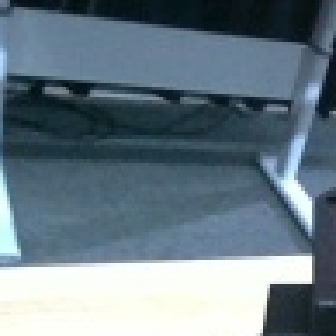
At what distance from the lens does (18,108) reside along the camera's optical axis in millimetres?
2077

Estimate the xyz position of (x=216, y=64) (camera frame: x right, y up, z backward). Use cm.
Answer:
(12.0, 24.0, -178.2)

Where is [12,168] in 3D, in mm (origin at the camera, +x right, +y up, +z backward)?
(-336, -4, -1808)

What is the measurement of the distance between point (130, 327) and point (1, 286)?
0.08m

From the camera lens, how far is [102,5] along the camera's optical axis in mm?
1928

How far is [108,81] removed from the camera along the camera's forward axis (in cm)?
174.8

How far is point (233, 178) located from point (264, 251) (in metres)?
0.34

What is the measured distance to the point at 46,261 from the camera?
150.3 centimetres

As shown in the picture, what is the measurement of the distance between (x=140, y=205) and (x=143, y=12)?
0.52 m

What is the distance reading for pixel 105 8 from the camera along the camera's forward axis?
6.340 feet

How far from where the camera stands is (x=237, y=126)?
2.26 metres

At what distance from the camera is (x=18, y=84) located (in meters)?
2.16

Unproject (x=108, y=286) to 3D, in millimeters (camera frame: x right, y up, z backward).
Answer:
(-35, -76, -500)

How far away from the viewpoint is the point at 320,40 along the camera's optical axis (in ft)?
5.81

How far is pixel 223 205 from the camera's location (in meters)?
1.81
